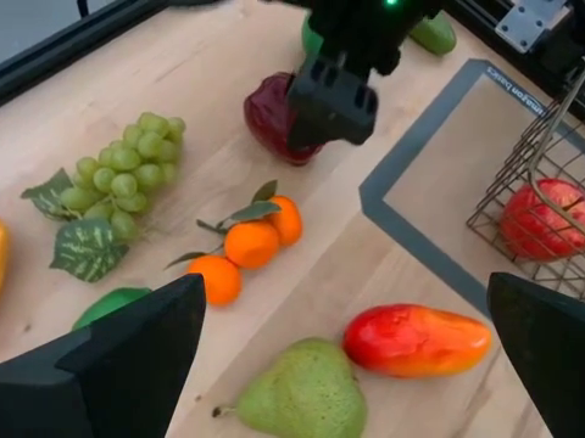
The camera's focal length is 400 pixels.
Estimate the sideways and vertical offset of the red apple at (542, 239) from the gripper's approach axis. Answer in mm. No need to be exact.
right 205 and down 83
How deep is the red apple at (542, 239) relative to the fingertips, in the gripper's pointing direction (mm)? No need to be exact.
240
